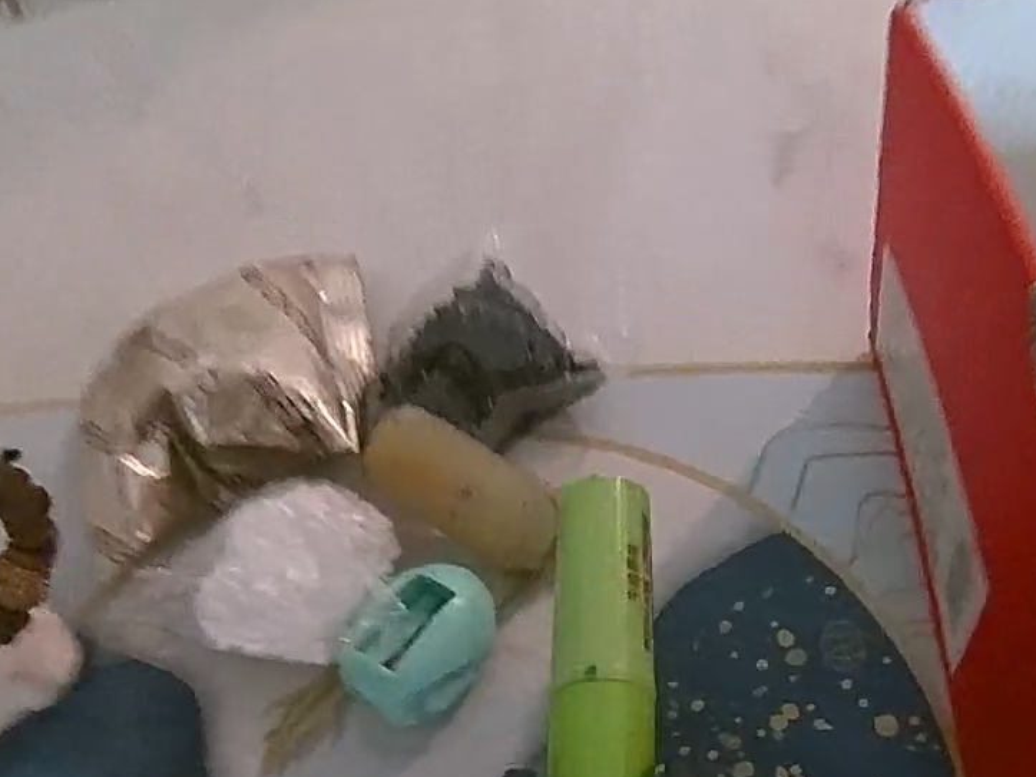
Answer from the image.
Suppose the silver foil bag at pixel <237, 400> exactly fills one box and the teal round case at pixel <419, 644> exactly fills another. Which box holds the teal round case at pixel <419, 644>, the bigger box or the smaller box?
1. the bigger box
2. the smaller box
2
Would shoving the silver foil bag at pixel <237, 400> leftward bring it closer to the middle of the picture?
1. yes
2. no
2
If you crop this photo from the top edge downward, is the tan roll at pixel <466, 486> the last of the two to be cut away, compared with the green tube at pixel <602, 716>?
1. yes
2. no
2
Is the red open box at pixel <1025, 501> neither right of the centre nor in the exact middle of the photo?
1. yes
2. no
2
If this photo were printed on thin paper and viewed from the back against a light, which side would the red open box at pixel <1025, 501> be on, left or right?
1. right
2. left
2
Does a leftward nudge carry the silver foil bag at pixel <237, 400> toward the centre or away from the centre of the image?
1. away from the centre
2. toward the centre
1
